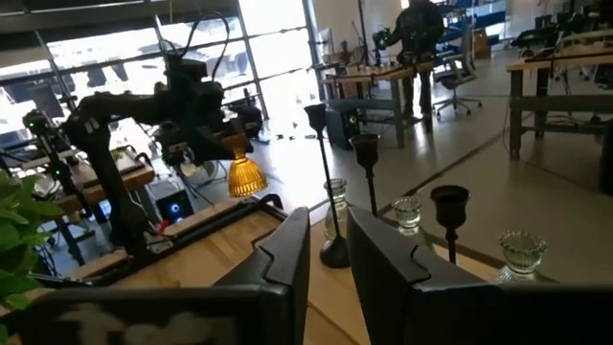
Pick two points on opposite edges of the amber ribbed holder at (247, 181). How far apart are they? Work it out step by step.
Actual span ≈ 9.6 cm
Edge pixels: (241, 135), (249, 195)
Span in the image = √((249 - 241)² + (195 - 135)²) = 61 px
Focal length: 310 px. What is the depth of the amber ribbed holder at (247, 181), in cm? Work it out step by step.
Distance from the camera = focal length × actual span / span in the image = 310 × 9.6 / 61 = 48.8 cm
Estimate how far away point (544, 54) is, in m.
2.412
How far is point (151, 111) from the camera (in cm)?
58.2
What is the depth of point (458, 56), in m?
4.027
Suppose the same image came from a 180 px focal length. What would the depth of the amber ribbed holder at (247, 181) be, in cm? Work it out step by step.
Distance from the camera = focal length × actual span / span in the image = 180 × 9.6 / 61 = 28.3 cm
